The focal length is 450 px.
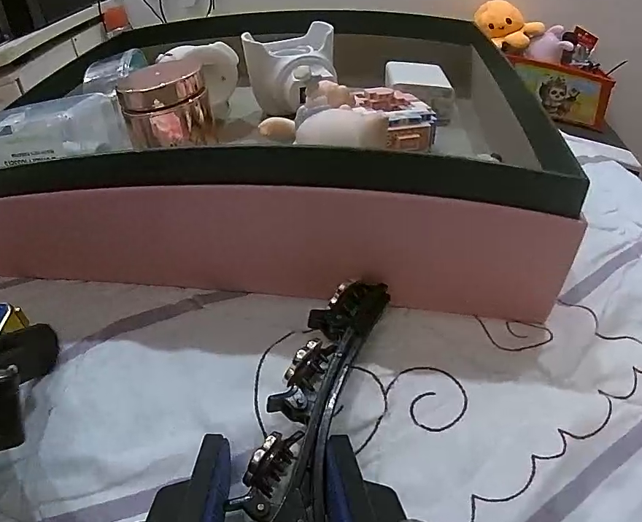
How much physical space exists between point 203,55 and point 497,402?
22.2 cm

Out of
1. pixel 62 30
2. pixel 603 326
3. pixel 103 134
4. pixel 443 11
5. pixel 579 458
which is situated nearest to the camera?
pixel 579 458

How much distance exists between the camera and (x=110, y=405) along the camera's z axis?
124mm

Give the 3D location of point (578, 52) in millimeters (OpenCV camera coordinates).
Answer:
(698, -588, 979)

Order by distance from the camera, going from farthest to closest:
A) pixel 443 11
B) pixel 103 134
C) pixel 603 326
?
pixel 443 11
pixel 103 134
pixel 603 326

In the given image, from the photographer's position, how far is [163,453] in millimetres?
112

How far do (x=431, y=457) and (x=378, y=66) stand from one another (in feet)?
0.898

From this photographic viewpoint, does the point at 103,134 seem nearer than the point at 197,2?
Yes

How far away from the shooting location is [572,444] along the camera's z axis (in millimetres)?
108

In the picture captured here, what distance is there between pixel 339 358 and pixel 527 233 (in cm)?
6.7

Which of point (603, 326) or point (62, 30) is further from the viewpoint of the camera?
point (62, 30)

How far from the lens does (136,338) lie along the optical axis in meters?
0.145

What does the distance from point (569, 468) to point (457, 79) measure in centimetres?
26.8

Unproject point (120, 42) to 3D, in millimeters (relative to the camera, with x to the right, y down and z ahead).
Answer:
(-152, -182, 305)

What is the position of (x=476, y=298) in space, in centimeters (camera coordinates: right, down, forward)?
(5.1, 1.1, 14.2)

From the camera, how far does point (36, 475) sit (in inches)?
4.09

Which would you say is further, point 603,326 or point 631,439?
point 603,326

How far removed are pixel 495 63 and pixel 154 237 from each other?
0.202 metres

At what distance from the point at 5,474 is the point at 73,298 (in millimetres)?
78

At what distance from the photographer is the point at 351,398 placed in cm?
12.5

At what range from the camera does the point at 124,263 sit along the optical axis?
158 mm

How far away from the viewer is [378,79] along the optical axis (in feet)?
1.002

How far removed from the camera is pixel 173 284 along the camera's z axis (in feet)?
0.531
